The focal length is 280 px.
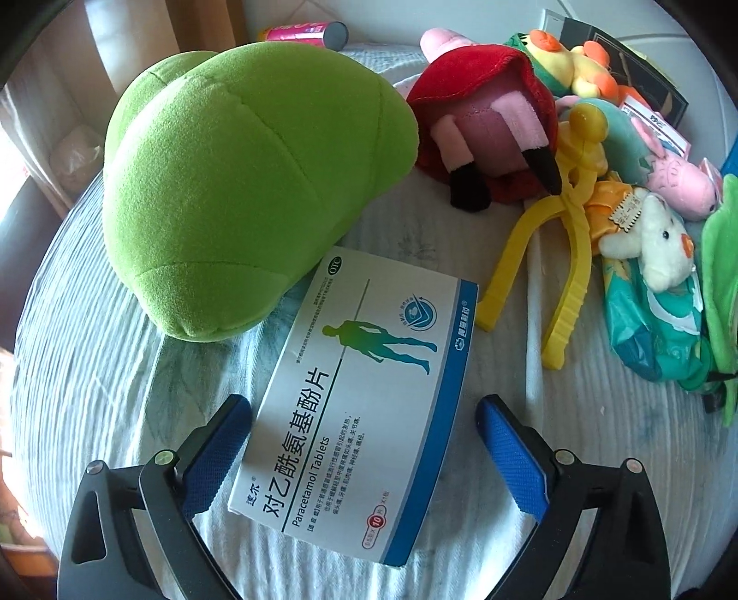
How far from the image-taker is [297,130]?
66 millimetres

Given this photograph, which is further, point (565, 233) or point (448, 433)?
point (565, 233)

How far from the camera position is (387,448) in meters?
0.089

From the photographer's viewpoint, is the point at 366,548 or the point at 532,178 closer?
the point at 366,548

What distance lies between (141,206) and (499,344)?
146 millimetres

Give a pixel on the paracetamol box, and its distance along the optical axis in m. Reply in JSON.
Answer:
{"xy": [356, 393], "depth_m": 0.097}

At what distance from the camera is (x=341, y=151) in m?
0.079

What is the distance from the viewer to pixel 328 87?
2.64 inches

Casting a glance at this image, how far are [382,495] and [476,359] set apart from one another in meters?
0.069

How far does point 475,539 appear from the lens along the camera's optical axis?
0.084m

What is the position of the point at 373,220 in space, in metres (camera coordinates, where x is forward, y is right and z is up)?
(0.150, 0.005, 0.052)

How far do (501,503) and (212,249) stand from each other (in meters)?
0.140

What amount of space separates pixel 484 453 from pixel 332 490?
0.205 ft

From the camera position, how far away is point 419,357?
102 mm

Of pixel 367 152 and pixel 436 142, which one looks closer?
pixel 367 152

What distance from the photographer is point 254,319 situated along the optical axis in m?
0.091

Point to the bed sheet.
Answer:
(92, 368)

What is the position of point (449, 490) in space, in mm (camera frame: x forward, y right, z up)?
(94, 34, -70)

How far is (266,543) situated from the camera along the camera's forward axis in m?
0.085

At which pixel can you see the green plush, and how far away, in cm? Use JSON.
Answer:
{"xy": [244, 185], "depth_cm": 6.5}
